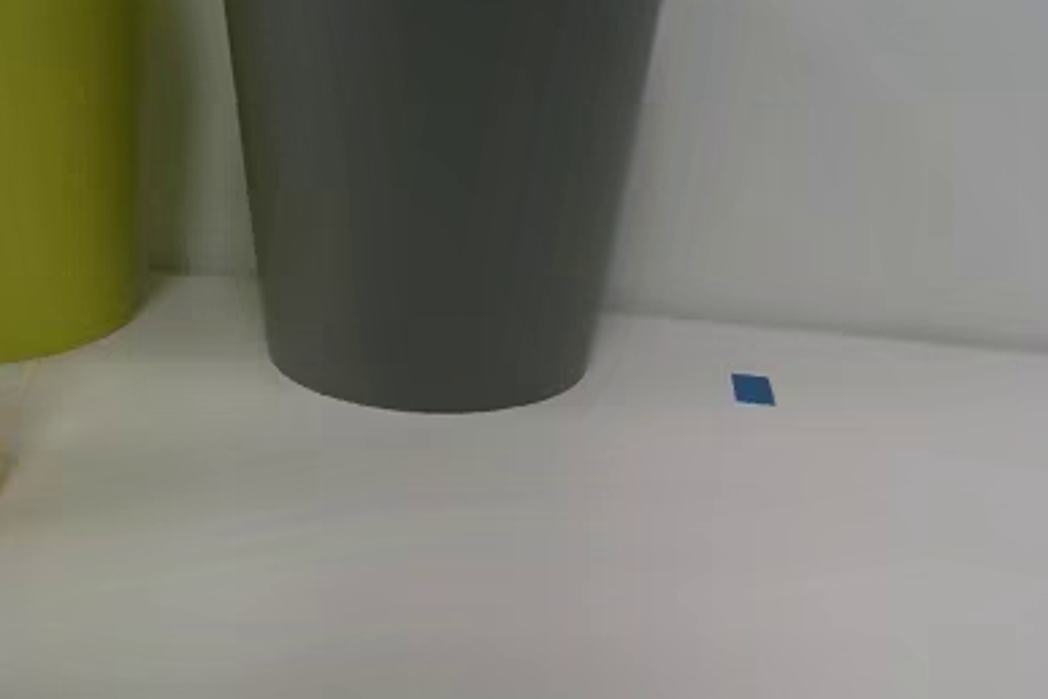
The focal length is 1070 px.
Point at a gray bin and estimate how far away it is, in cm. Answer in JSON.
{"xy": [437, 74], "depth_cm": 39.9}
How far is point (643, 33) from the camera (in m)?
0.442
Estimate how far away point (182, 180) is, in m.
0.606
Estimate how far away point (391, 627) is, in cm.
32.2
